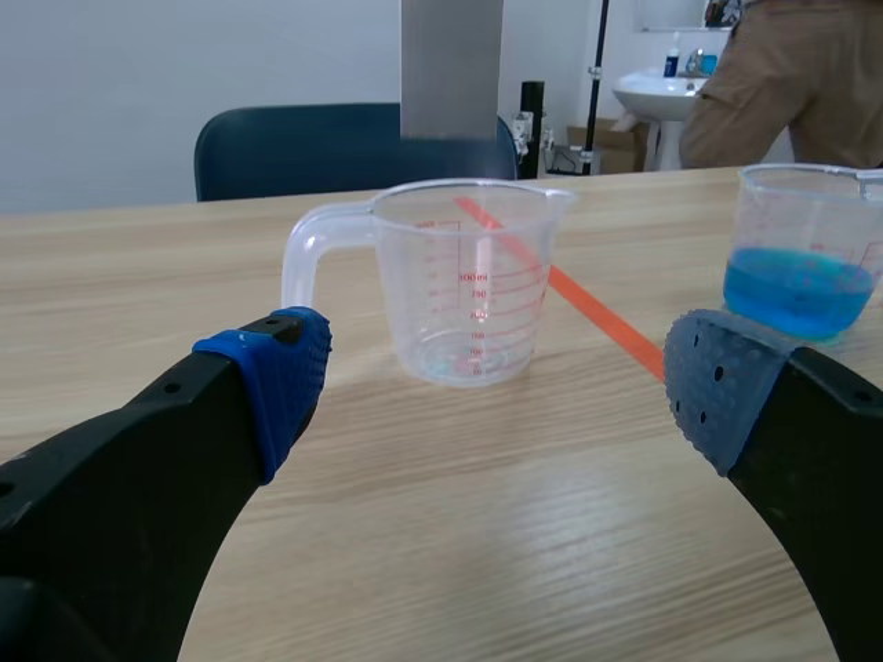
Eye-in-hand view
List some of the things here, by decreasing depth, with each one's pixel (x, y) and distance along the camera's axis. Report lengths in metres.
cardboard box: [620, 152], 2.610 m
white sink: [667, 104], 2.293 m
dark blue chair: [269, 151], 0.697 m
orange tape strip: [640, 348], 0.311 m
blue liquid: [807, 295], 0.306 m
clear plastic measuring cup: [806, 258], 0.299 m
clear plastic measuring cup: [464, 265], 0.231 m

